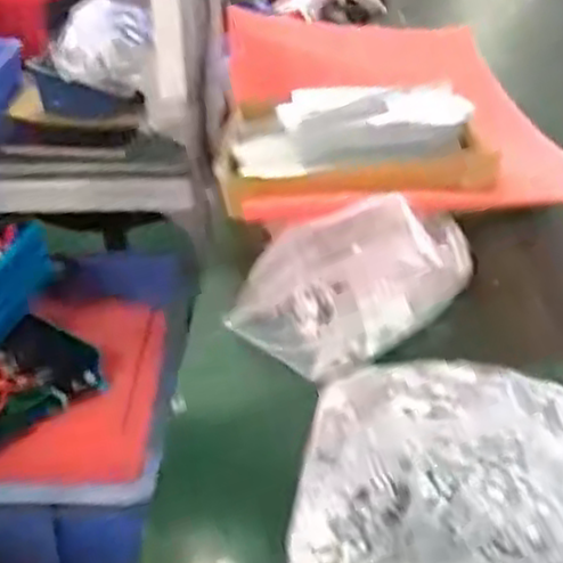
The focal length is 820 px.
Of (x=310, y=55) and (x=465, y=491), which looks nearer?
(x=465, y=491)

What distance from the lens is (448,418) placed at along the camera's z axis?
1.678 ft

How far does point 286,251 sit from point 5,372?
0.36 metres

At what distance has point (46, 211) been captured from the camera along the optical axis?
0.99 metres

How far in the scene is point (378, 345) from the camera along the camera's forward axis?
60.9cm

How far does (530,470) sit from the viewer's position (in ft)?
1.61

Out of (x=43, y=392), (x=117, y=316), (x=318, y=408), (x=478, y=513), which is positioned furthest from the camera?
(x=117, y=316)

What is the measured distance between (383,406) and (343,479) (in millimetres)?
61

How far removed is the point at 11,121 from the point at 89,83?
0.367ft

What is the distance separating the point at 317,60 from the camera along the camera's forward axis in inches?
41.39

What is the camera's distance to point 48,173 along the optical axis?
966 mm

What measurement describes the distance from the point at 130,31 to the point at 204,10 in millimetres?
289

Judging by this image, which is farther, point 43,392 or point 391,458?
point 43,392

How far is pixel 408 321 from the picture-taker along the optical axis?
2.069ft

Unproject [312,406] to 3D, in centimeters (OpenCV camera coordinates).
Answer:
(2.0, 8.1, 55.8)

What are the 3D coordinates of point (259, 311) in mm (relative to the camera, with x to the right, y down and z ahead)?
(-15, 20, 569)

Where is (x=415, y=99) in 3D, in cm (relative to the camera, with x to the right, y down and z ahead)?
(14.5, -19.7, 87.6)

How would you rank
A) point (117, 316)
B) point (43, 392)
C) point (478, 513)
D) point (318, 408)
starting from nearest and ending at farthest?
1. point (478, 513)
2. point (318, 408)
3. point (43, 392)
4. point (117, 316)

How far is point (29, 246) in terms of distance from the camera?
2.735ft

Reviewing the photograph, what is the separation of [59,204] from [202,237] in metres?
0.25

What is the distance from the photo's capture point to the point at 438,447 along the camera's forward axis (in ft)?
1.64

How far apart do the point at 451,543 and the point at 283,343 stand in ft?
0.53
